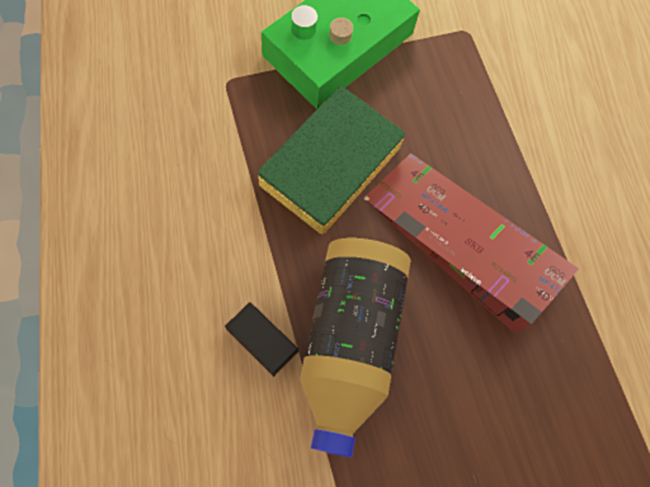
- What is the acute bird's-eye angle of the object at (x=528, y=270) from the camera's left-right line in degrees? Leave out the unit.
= 44
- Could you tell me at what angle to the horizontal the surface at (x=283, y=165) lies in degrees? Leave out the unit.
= 0
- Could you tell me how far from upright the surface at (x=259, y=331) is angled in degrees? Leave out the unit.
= 90
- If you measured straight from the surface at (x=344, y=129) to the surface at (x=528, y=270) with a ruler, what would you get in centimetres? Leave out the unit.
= 19
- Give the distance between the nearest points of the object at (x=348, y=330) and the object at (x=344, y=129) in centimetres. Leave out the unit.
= 2
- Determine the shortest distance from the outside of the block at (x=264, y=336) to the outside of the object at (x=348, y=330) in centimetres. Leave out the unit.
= 1
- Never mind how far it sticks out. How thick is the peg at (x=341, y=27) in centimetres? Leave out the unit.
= 2
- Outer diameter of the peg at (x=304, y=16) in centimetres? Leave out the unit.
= 2
